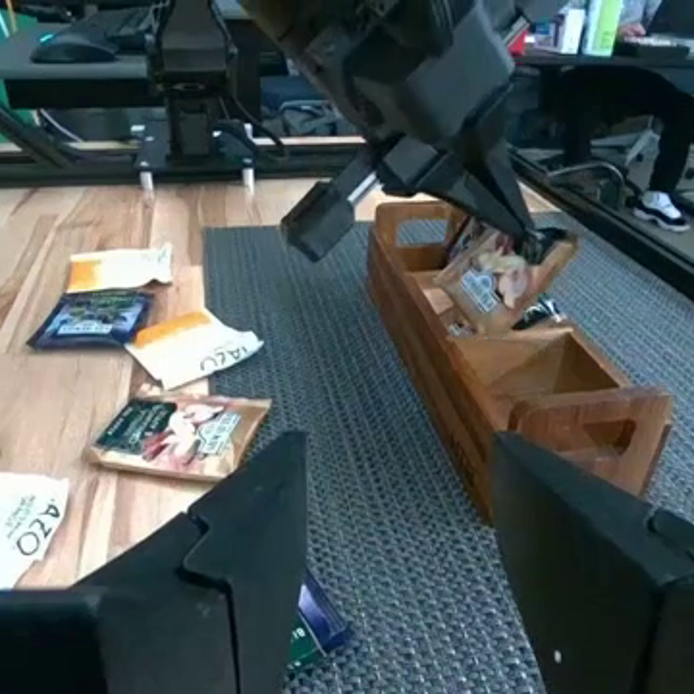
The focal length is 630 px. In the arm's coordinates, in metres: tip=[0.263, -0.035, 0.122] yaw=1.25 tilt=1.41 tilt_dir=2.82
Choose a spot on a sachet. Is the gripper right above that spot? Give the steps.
Sachet: pixel (494, 276)
Spot straight below the gripper: below the image
Error right in the image ≈ 0.071 m
Error up in the image ≈ 0.231 m
Image right, in the arm's axes = (cos(yaw), sin(yaw)) = (cos(1.25), sin(1.25)) = (0.315, 0.949)
Image up, in the arm's axes = (-sin(yaw), cos(yaw)) = (-0.949, 0.315)
Move = error right × image right + error up × image up = 0.071 × (0.315, 0.949) + 0.231 × (-0.949, 0.315) = (-0.197, 0.140) m
New position = tip + move = (0.263, -0.035) + (-0.197, 0.140) = (0.066, 0.105) m
Distance to move = √((-0.197)² + 0.140²) = 0.242 m
Lined up (within 0.02 m)? 0.242 ≥ 0.02, so no
